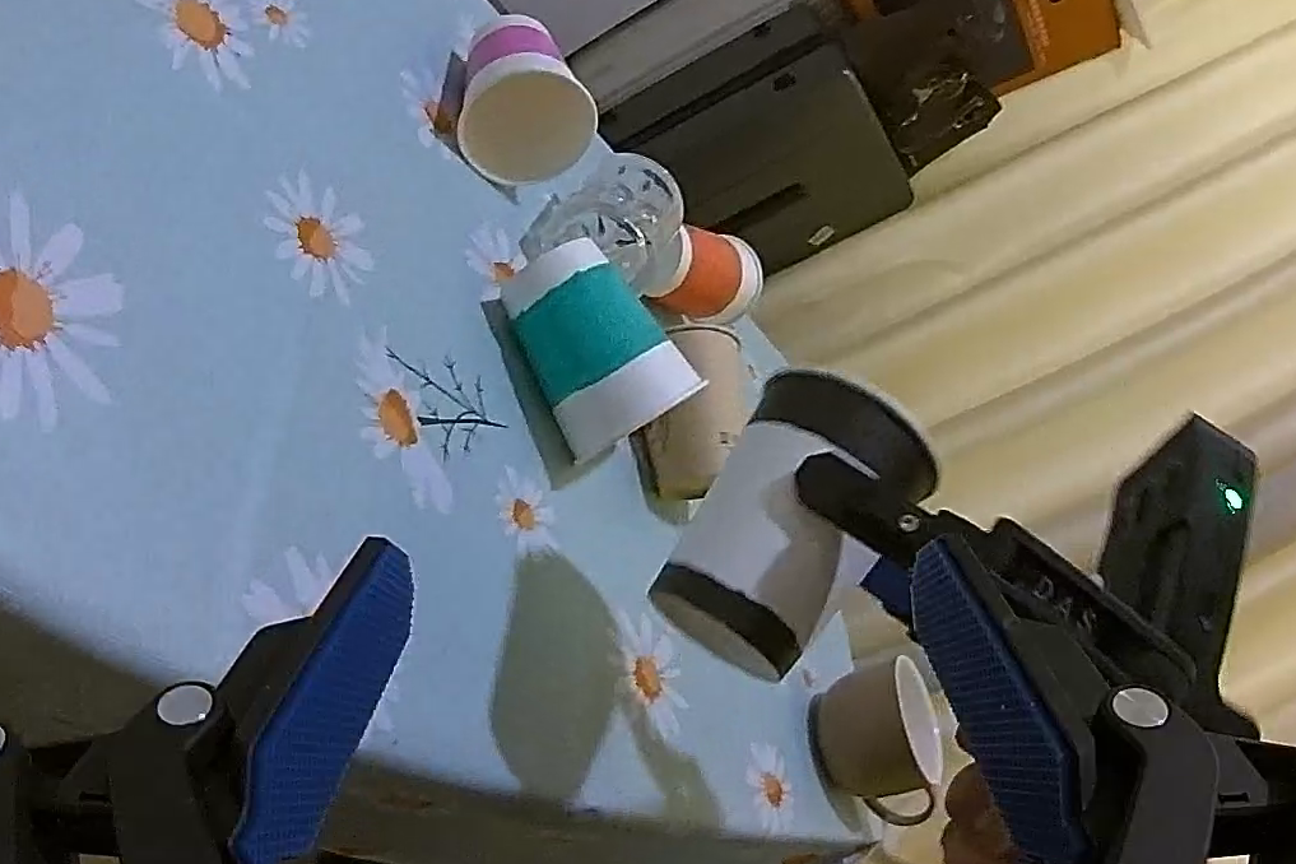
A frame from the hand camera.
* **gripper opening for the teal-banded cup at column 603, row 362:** 2 in.
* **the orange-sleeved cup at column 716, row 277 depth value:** 22 in.
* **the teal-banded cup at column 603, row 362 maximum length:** 4 in.
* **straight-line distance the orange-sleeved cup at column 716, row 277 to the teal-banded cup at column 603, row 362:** 8 in.
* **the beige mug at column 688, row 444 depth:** 17 in.
